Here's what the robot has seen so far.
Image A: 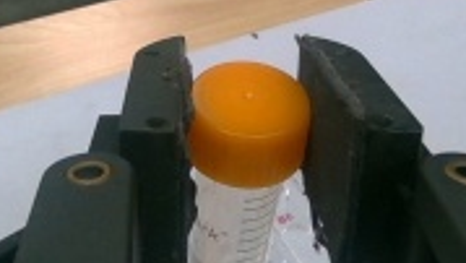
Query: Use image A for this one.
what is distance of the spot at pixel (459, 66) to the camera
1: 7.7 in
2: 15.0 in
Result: 2
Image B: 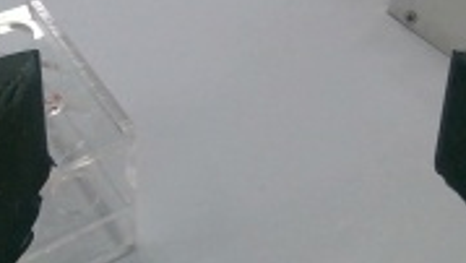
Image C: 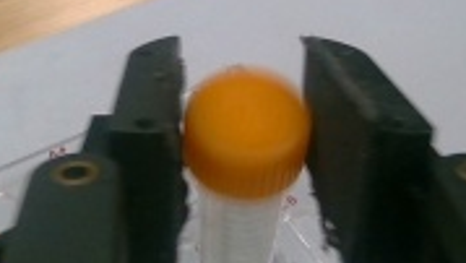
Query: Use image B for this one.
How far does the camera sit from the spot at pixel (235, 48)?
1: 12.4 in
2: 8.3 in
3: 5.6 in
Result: 1
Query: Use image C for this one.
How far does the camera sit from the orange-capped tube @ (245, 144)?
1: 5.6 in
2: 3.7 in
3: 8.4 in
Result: 2
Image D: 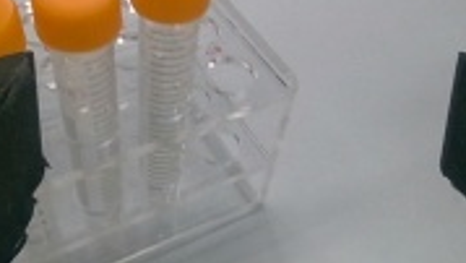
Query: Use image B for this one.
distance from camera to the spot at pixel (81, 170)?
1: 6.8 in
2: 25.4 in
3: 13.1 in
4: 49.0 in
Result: 1
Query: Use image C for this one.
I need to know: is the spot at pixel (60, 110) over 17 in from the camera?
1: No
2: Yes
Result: 1
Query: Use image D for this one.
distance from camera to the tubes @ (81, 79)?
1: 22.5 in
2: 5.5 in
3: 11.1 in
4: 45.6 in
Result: 2
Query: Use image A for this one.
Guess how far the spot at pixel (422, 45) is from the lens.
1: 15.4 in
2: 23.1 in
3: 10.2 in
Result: 1
